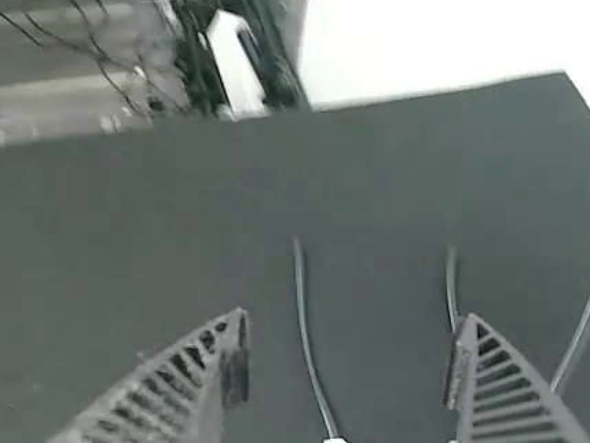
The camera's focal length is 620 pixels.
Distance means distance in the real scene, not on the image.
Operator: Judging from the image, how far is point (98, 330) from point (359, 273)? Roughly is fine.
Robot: 0.16 m
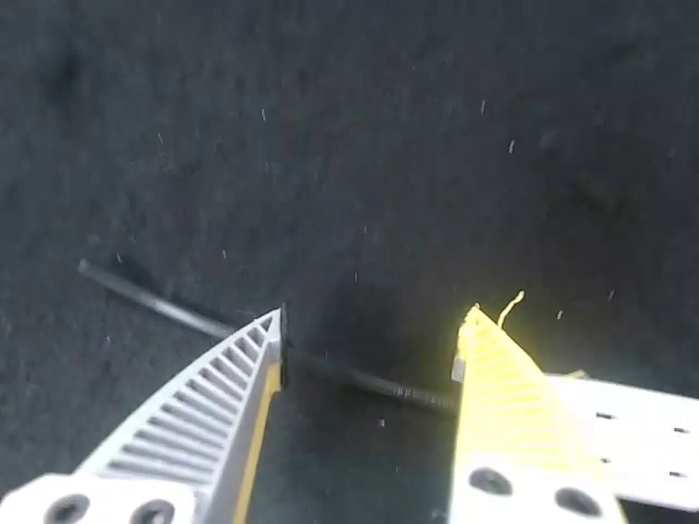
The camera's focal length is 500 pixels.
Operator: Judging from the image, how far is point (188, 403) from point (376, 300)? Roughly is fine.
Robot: 0.08 m
